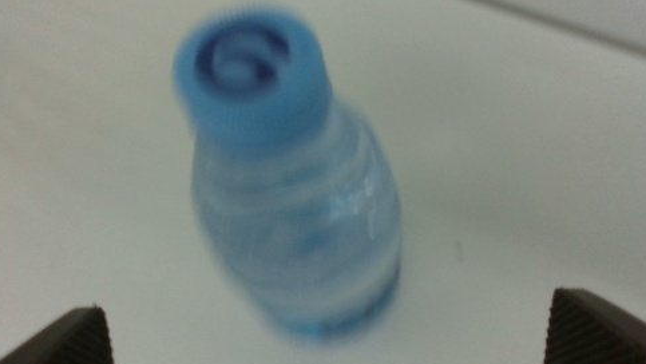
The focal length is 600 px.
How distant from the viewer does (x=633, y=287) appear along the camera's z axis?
0.848 ft

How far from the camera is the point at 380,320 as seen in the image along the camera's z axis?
0.258m

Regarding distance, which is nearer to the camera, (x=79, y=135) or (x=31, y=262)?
(x=31, y=262)

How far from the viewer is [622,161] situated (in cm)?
28.5

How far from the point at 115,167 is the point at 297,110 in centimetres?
16.7

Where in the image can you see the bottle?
(292,190)

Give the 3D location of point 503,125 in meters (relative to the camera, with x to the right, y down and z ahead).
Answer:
(0.087, -0.027, 0.298)

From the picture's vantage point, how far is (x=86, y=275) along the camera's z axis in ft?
0.906

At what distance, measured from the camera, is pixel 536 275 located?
26.3cm

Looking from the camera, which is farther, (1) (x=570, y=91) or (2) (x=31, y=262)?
(1) (x=570, y=91)

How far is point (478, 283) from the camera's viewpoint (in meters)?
0.263

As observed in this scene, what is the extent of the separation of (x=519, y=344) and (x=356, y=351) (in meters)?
0.067

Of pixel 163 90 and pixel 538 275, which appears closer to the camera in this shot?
pixel 538 275

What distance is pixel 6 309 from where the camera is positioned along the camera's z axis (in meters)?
0.272

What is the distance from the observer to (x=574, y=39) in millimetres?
319

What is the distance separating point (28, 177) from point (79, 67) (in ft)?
0.228

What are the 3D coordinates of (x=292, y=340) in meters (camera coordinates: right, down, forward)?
(-0.013, 0.068, 0.256)

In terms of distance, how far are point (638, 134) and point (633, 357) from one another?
9.00 inches
